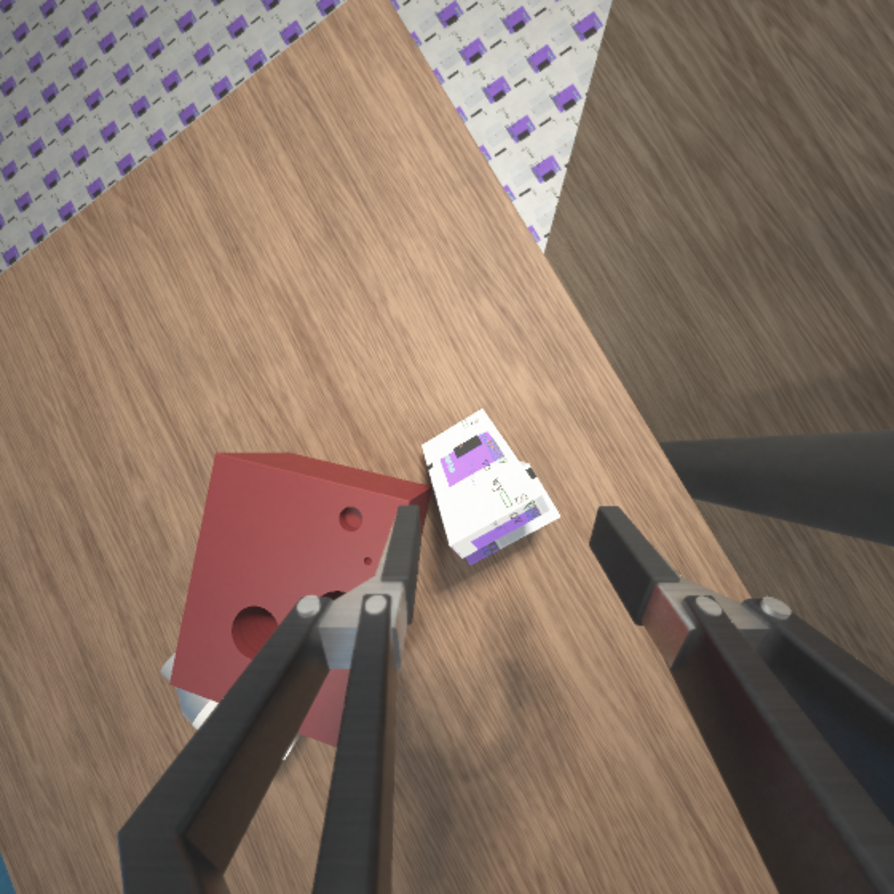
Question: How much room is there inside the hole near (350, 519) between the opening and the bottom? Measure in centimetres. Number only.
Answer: 0.8

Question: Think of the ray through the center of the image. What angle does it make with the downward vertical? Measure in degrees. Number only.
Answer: 8

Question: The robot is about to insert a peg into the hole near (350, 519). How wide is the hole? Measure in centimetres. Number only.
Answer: 1.4

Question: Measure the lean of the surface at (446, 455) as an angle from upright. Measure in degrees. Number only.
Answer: 40

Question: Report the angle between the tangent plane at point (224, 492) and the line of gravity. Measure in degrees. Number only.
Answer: 90

